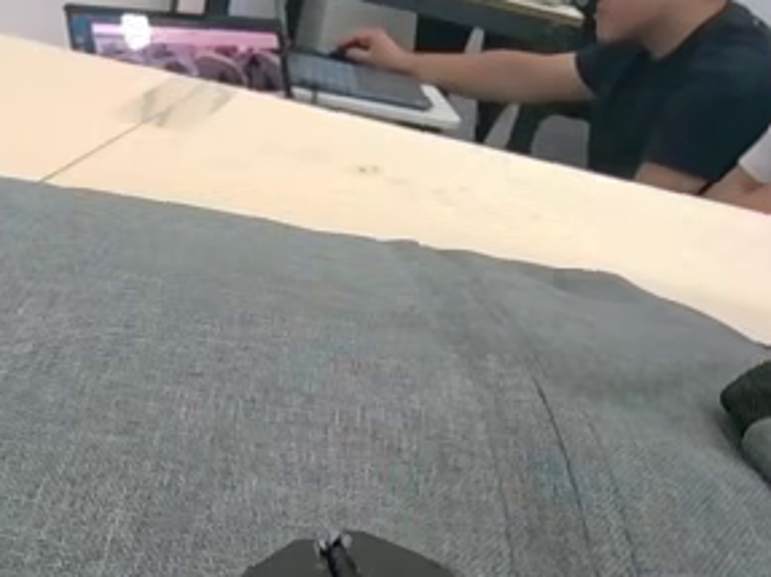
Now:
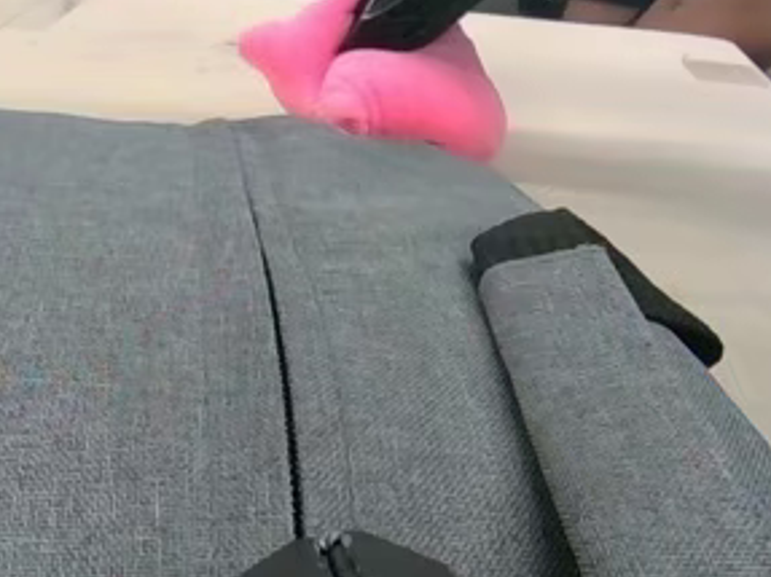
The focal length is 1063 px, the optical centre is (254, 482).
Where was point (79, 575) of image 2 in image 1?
out of view
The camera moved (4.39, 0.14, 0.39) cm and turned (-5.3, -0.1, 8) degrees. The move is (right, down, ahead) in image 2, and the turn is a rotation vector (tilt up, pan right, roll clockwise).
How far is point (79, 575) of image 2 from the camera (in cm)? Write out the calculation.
Match in image 1: out of view, so can't triangulate
Depth ≈ 11.6 cm
